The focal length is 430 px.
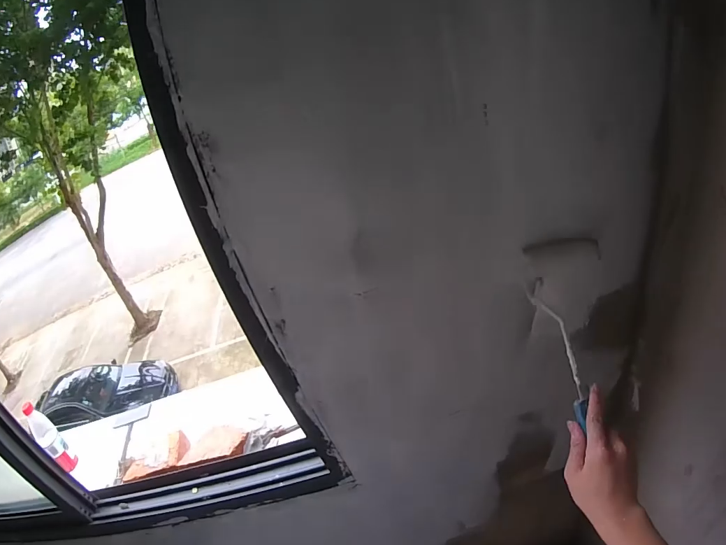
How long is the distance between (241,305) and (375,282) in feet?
0.498

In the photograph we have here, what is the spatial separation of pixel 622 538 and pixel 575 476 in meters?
0.093

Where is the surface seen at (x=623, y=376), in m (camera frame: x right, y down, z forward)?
(0.462, 0.187, 0.651)

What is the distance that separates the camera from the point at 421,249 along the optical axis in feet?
1.520

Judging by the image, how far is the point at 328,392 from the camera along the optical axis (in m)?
0.560

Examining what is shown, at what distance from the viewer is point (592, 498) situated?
36.2 centimetres

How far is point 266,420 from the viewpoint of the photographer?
2.794ft

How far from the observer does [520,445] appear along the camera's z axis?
740 millimetres

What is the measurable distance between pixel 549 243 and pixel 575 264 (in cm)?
5.8

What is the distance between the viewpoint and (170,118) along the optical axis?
0.345m

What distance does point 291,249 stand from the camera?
44.2 cm

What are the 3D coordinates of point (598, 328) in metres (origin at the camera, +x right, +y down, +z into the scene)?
(0.361, 0.085, 0.585)

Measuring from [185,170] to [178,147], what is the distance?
2.3 centimetres

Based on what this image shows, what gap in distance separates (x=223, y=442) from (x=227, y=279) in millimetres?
472

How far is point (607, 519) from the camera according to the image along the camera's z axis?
343 mm

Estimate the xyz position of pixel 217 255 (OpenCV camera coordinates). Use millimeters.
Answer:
(-150, -19, 421)

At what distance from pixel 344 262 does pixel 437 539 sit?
0.836 m

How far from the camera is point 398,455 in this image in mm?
665
